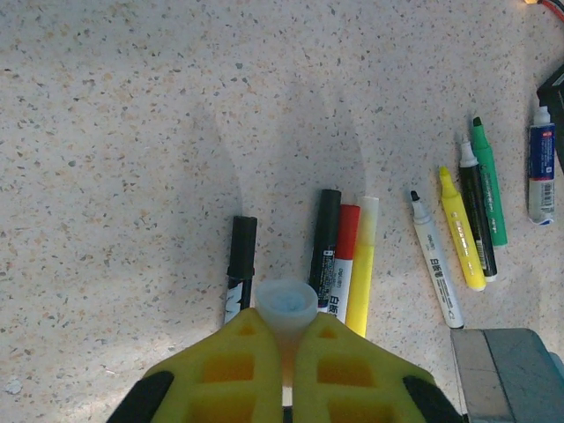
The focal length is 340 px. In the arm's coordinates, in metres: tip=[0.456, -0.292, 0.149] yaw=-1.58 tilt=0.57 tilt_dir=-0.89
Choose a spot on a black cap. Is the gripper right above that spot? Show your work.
Black cap: at (241, 260)
Where the gripper would land: (193, 244)
Gap right in the image: about 0.027 m
Gap up in the image: about -0.011 m
Image right, in the arm's axes = (cos(yaw), sin(yaw)) = (cos(-1.58), sin(-1.58)) = (-0.009, -1.000)
Image up, in the arm's axes = (-sin(yaw), cos(yaw)) = (1.000, -0.009)
Move = gap right * image right + gap up * image up = 0.027 * (-0.009, -1.000) + (-0.011) * (1.000, -0.009) = (-0.011, -0.027) m
Target = tip + move = (0.456, -0.292) + (-0.011, -0.027) = (0.445, -0.319) m
Length of the move = sqrt((-0.011)^2 + (-0.027)^2) = 0.029 m
Lined up (within 0.02 m)? 0.029 >= 0.02, so no
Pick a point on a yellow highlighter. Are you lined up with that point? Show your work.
Yellow highlighter: at (451, 198)
Where the gripper would land: (193, 244)
Gap right in the image: about 0.208 m
Gap up in the image: about 0.021 m
Image right, in the arm's axes = (cos(yaw), sin(yaw)) = (cos(-1.58), sin(-1.58)) = (-0.009, -1.000)
Image up, in the arm's axes = (-sin(yaw), cos(yaw)) = (1.000, -0.009)
Move = gap right * image right + gap up * image up = 0.208 * (-0.009, -1.000) + 0.021 * (1.000, -0.009) = (0.019, -0.208) m
Target = tip + move = (0.456, -0.292) + (0.019, -0.208) = (0.475, -0.500) m
Length of the move = sqrt(0.019^2 + (-0.208)^2) = 0.209 m
Lined up (within 0.02 m)? 0.209 >= 0.02, so no
